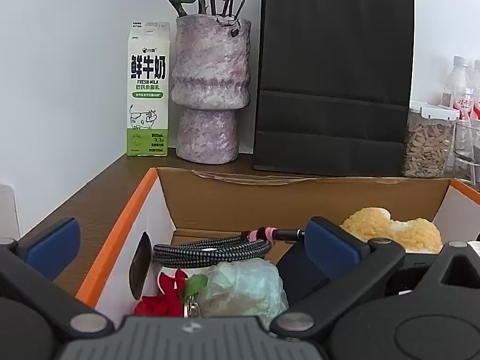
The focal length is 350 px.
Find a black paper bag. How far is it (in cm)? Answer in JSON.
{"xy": [336, 52], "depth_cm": 51.4}
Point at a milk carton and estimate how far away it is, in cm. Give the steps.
Position in the image: (147, 43)
Edge pixels: (147, 155), (149, 22)
Size in the image = √((149 - 147)² + (155 - 22)²) = 133 px
True size ≈ 23.2 cm
Depth = focal length × true size / size in the image = 350 × 23.2 / 133 = 61.1 cm
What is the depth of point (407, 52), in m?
0.477
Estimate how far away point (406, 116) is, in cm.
49.8
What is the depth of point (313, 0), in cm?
51.2
